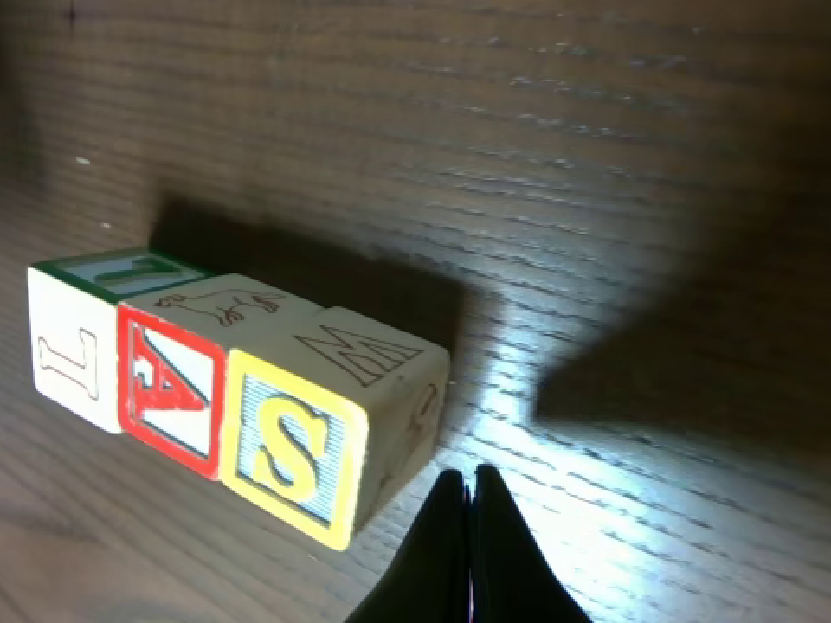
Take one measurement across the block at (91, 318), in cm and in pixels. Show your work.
Physical span ≈ 3.7 cm
Edges: (47, 397), (131, 250)
Span in pixels = sqrt((131 - 47)^2 + (397 - 250)^2) = 169 px
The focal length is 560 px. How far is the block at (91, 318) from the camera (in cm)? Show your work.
Distance = focal length * physical span / span in pixels = 560 * 3.7 / 169 = 12.3 cm
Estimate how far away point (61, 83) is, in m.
0.144
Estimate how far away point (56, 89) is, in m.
0.145
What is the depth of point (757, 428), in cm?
9.2
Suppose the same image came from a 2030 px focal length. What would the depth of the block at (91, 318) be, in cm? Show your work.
Distance = focal length * physical span / span in pixels = 2030 * 3.7 / 169 = 44.4 cm
